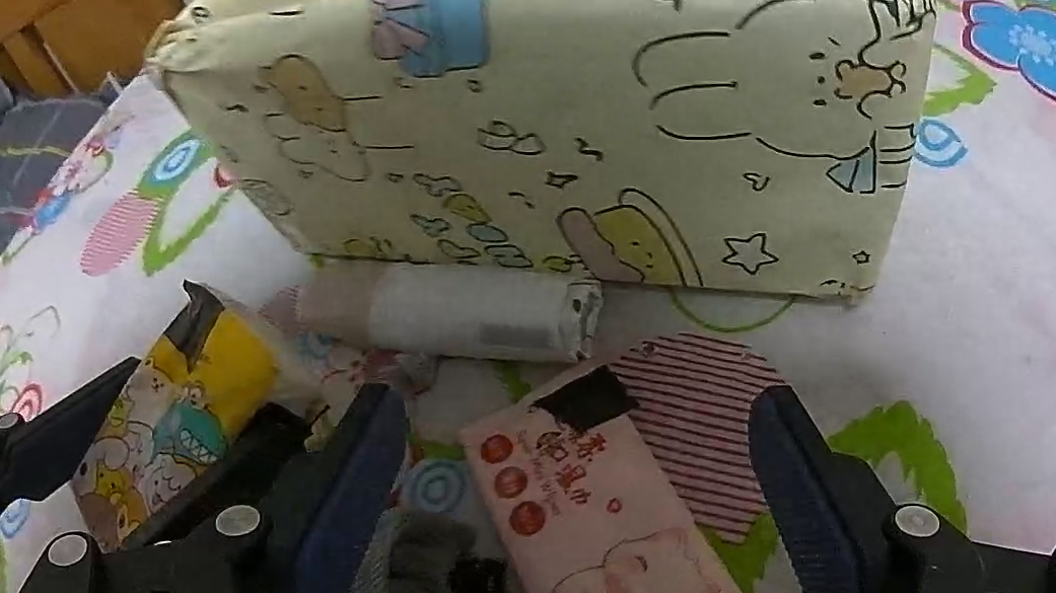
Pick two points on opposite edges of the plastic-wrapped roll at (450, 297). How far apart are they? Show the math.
Actual span ≈ 2.5 cm
Edge pixels: (447, 355), (452, 266)
Apparent span = √((452 - 447)² + (355 - 266)²) = 89 px
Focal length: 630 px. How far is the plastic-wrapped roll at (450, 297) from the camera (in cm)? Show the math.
Depth = focal length · actual span / apparent span = 630 · 2.5 / 89 = 17.7 cm
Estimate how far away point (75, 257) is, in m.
0.254
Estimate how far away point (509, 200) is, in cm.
15.2
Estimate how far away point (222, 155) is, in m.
0.163
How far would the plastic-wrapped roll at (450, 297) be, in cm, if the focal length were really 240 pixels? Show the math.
Depth = focal length · actual span / apparent span = 240 · 2.5 / 89 = 6.7 cm
